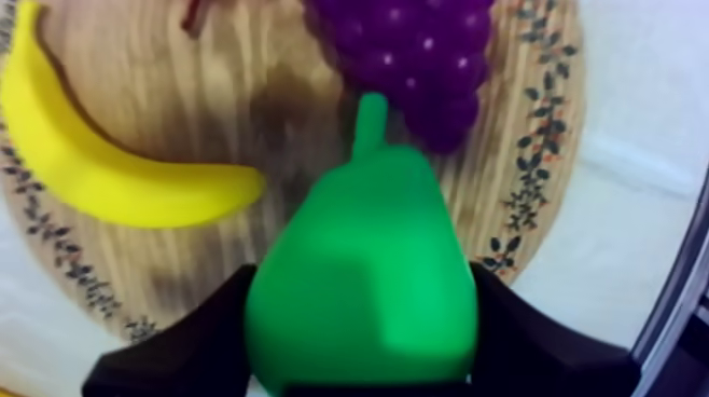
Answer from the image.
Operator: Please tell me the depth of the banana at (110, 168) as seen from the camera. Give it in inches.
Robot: 6.4 inches
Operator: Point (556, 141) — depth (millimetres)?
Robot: 195 millimetres
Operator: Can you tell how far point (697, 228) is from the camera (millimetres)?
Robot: 229 millimetres
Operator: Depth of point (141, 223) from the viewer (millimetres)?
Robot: 171 millimetres
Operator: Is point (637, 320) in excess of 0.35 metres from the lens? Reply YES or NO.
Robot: NO
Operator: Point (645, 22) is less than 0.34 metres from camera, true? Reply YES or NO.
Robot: YES
